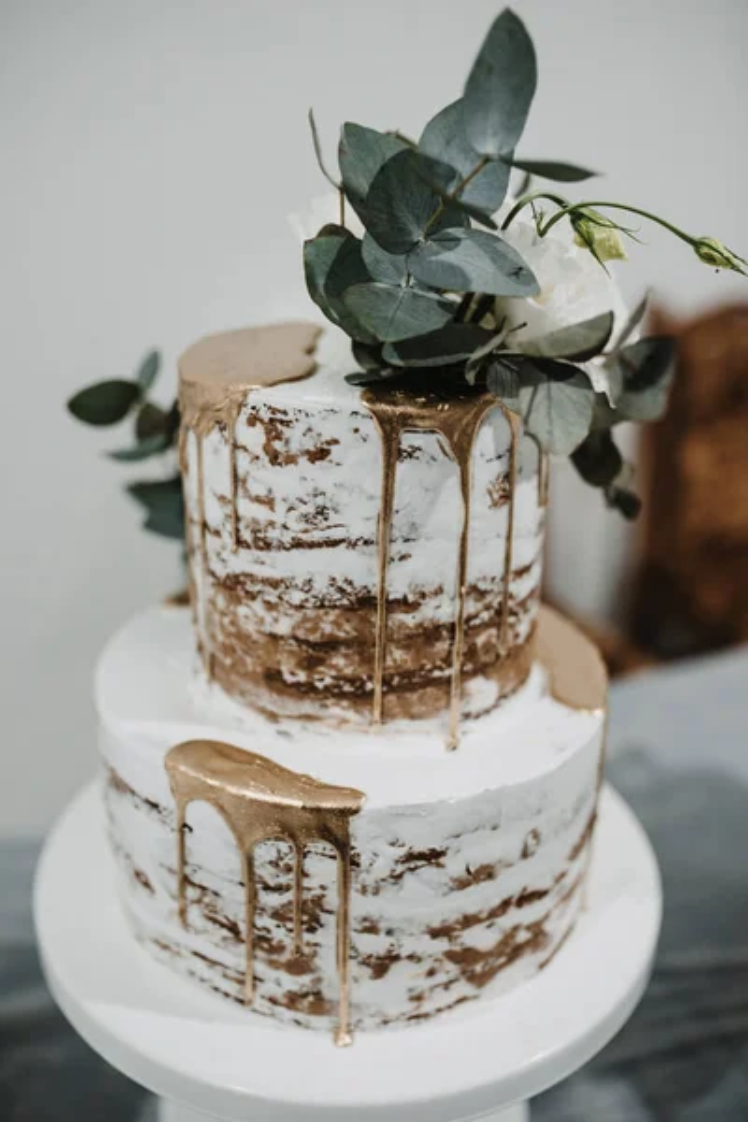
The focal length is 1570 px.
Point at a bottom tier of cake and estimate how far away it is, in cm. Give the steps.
Location: (348, 836)
Edges: (109, 818), (588, 855)
Size in pixels = √((588 - 109)² + (855 - 818)²) = 480 px
Real size ≈ 18.6 cm
Distance from the camera = focal length × real size / size in pixels = 1570 × 18.6 / 480 = 60.8 cm
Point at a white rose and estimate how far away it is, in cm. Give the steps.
Location: (558, 287)
Edges: (509, 201), (606, 389)
Size in pixels = √((606 - 509)² + (389 - 201)²) = 212 px
Real size ≈ 7.6 cm
Distance from the camera = focal length × real size / size in pixels = 1570 × 7.6 / 212 = 56.3 cm
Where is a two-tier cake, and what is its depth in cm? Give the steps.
Location: (354, 700)
Edges: (309, 324), (365, 1025)
Size in pixels = √((365 - 309)² + (1025 - 324)²) = 703 px
Real size ≈ 26.9 cm
Distance from the camera = focal length × real size / size in pixels = 1570 × 26.9 / 703 = 60.1 cm
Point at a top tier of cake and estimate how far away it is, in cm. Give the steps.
Location: (356, 537)
Edges: (187, 350), (502, 698)
Size in pixels = √((502 - 187)² + (698 - 350)²) = 469 px
Real size ≈ 17.6 cm
Distance from the camera = focal length × real size / size in pixels = 1570 × 17.6 / 469 = 58.9 cm
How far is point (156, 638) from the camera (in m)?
0.709
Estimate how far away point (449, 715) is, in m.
0.614
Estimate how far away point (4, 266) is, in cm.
87.6
